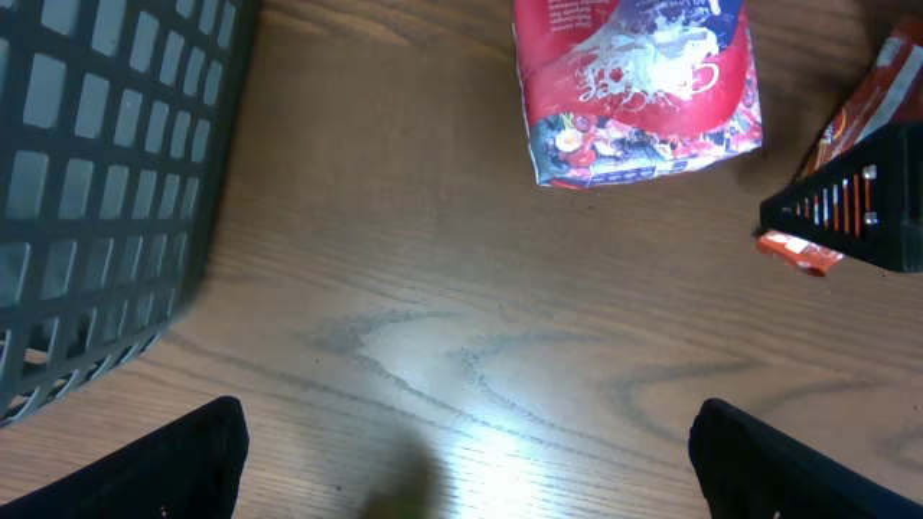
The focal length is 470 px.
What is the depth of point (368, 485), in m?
0.352
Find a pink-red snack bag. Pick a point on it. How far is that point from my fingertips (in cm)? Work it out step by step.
Where the fingertips would meet: at (460, 426), depth ~ 9.5 cm
Pink-red snack bag: at (639, 69), depth ~ 26.2 cm
Ahead = object depth - fingertip depth = 26.2 - 9.5 = 16.7 cm
Right of the fingertips ~ 9.9 cm
Down from the fingertips ~ -14.1 cm
Straight-line distance = sqrt(ahead**2 + right**2 + down**2) = sqrt(16.7**2 + 9.9**2 + (-14.1)**2) = 24.0 cm
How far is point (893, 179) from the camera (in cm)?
20.2
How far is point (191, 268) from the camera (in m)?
0.327
